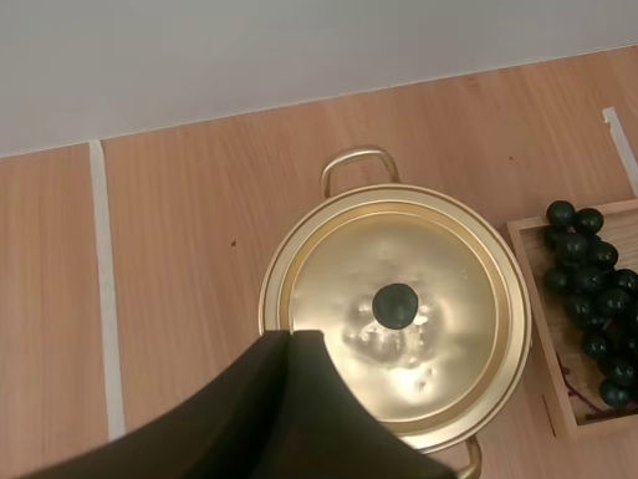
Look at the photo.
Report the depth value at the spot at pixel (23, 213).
0.420 m
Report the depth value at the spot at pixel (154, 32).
0.322 m
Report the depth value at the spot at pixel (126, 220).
0.412 m
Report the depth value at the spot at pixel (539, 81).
0.425 m
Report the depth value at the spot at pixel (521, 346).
0.292 m
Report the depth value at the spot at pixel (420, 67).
0.413 m
